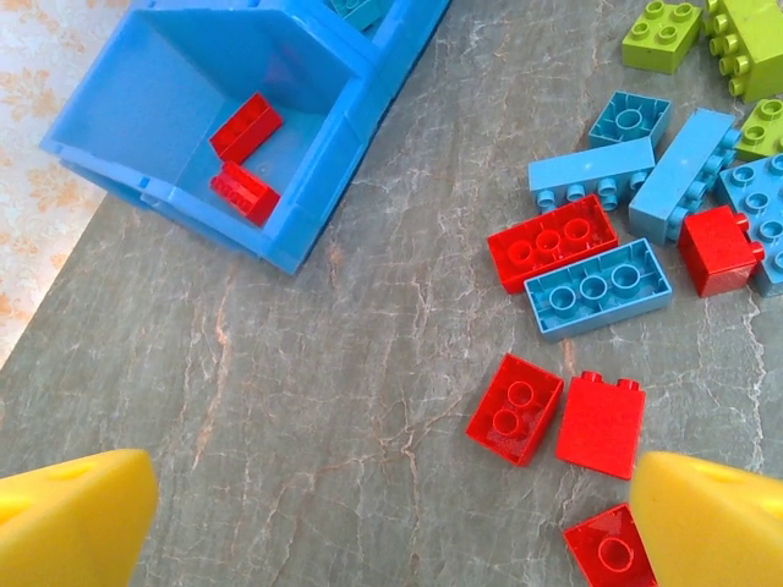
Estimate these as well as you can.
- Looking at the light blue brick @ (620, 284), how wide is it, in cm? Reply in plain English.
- To grasp the light blue brick @ (620, 284), the gripper must open about 3.5 centimetres.
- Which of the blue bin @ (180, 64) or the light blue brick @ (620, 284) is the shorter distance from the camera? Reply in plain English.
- Looking at the blue bin @ (180, 64) and the light blue brick @ (620, 284), the camera sits closer to the light blue brick.
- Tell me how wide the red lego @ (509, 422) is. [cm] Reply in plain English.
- The real-world width of the red lego @ (509, 422) is close to 3.4 centimetres.
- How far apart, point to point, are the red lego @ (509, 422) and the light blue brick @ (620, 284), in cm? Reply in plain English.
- distance from the red lego @ (509, 422) to the light blue brick @ (620, 284) is roughly 9.3 centimetres
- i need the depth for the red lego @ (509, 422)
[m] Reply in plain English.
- Along the camera's viewing axis, the red lego @ (509, 422) is 0.248 metres out.
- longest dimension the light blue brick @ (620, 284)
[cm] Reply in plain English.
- Tip to tip, the light blue brick @ (620, 284) measures about 6.5 centimetres.
